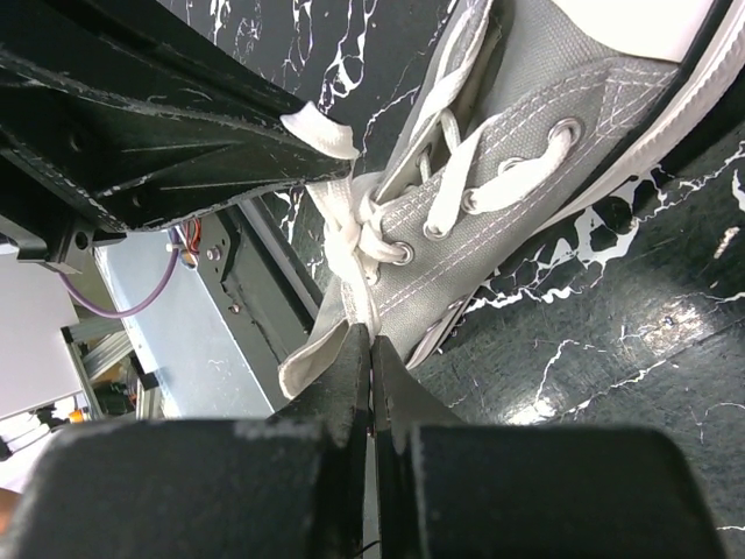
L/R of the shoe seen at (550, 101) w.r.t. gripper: Right
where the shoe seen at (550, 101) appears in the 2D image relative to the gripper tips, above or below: Above
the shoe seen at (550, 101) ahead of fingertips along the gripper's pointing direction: 3.2 centimetres
